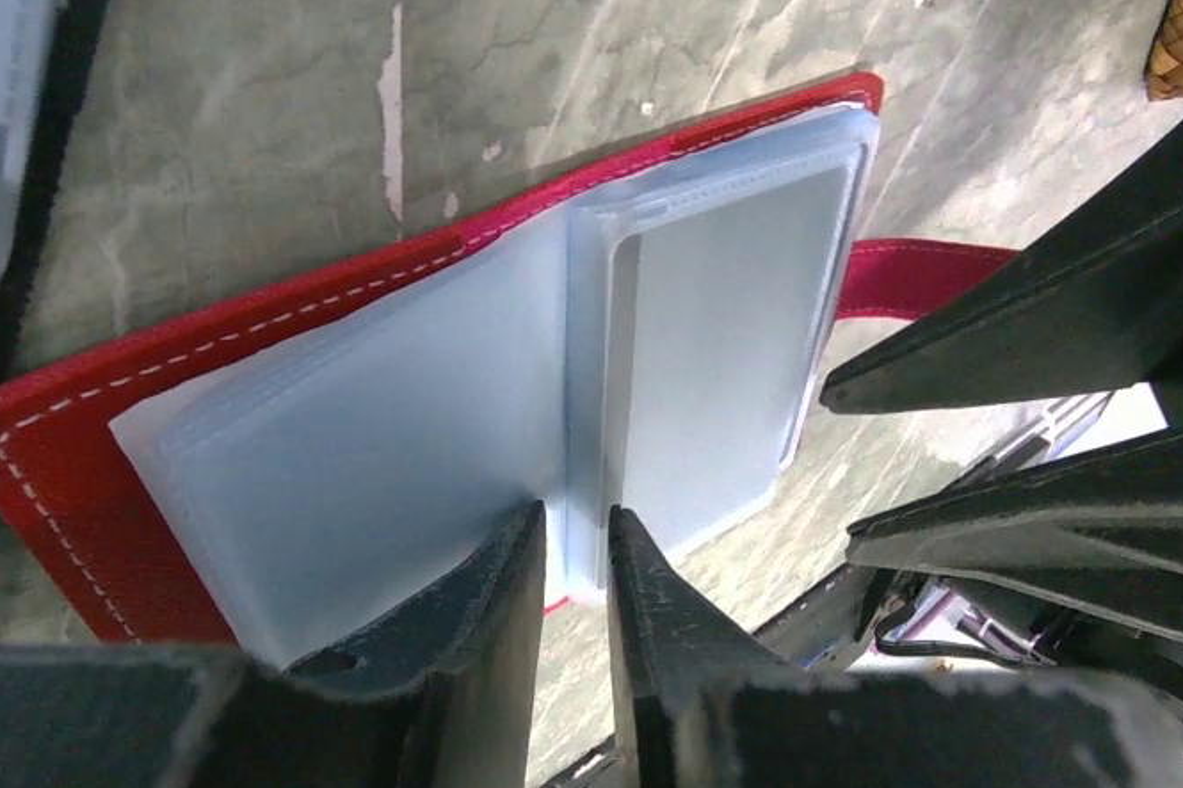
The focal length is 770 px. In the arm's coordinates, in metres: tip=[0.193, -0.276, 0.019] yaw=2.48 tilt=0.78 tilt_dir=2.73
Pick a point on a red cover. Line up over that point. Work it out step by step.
Red cover: pixel (61, 482)
Spot straight below the gripper: (572, 518)
Error right in the picture ≈ -0.068 m
Error up in the picture ≈ 0.053 m
Picture right, in the arm's axes = (cos(yaw), sin(yaw)) = (cos(2.48), sin(2.48)) = (-0.789, 0.614)
Picture up, in the arm's axes = (-sin(yaw), cos(yaw)) = (-0.614, -0.789)
Move = error right × picture right + error up × picture up = -0.068 × (-0.789, 0.614) + 0.053 × (-0.614, -0.789) = (0.021, -0.084) m
Target = tip + move = (0.193, -0.276) + (0.021, -0.084) = (0.214, -0.360) m
Length of the move = √(0.021² + (-0.084)²) = 0.087 m
Lined up already (within 0.02 m)? 0.087 ≥ 0.02, so no
